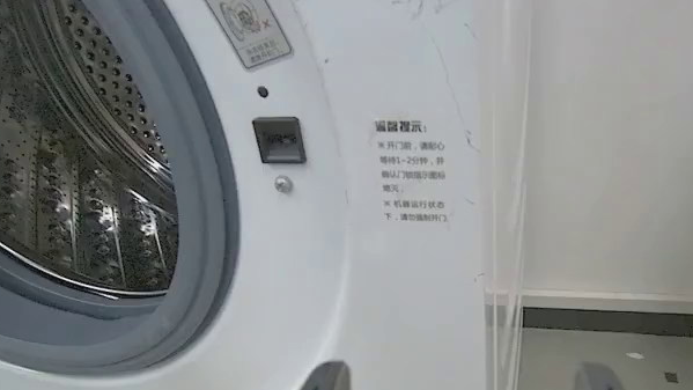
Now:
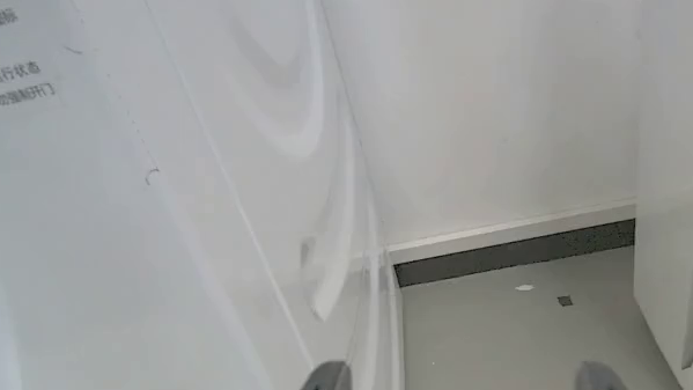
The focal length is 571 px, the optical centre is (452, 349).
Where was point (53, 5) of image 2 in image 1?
[471, 175]
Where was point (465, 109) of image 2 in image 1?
[626, 191]
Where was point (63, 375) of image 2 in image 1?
[351, 379]
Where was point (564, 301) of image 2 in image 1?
[670, 377]
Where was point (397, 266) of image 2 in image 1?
[525, 309]
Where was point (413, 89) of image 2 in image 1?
[585, 166]
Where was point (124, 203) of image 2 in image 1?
[453, 288]
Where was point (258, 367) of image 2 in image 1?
out of view
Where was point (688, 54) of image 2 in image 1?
out of view
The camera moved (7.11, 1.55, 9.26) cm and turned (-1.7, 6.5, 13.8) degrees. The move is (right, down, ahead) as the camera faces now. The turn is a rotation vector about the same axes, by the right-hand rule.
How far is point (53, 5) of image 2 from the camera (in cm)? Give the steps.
Same point in image 1: (471, 175)
Lens distortion: too large to triangulate
Depth ≈ 15.2 cm
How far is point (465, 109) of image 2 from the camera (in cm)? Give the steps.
Same point in image 1: (626, 191)
Lens distortion: small
With the camera's turn undone = (626, 191) rotated by (1.7, -6.5, -13.8) degrees = (516, 148)
Disparity in x = 516 - 465 = 51 px
Pixels from centre = 516 - 452 = 64 px
Depth = (focal length × move right - pixels from centre × move ahead) / disparity = (571 × 7.11 - 64 × 9.26) / 51 = (4059.81 - 592.64) / 51 = 3467.17 / 51 = 68.0 cm
